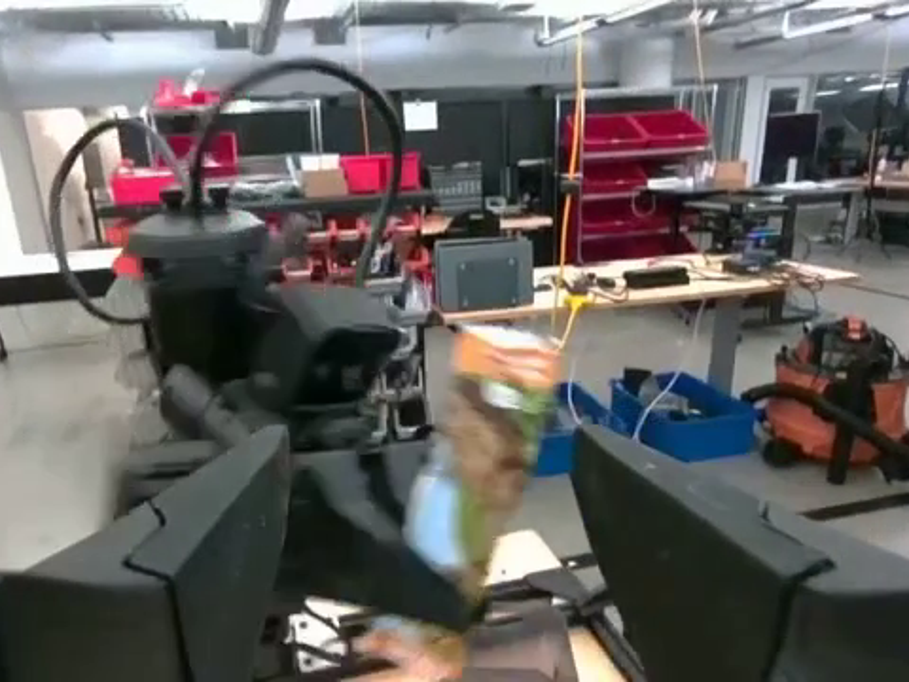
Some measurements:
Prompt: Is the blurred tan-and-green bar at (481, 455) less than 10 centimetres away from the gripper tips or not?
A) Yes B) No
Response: A) Yes

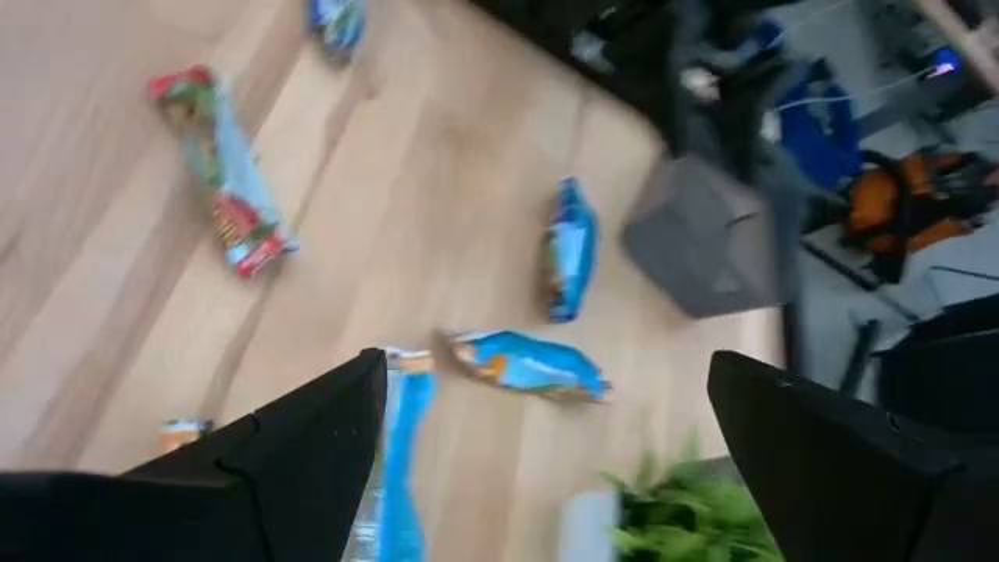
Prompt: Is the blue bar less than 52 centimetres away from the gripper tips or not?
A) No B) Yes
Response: B) Yes

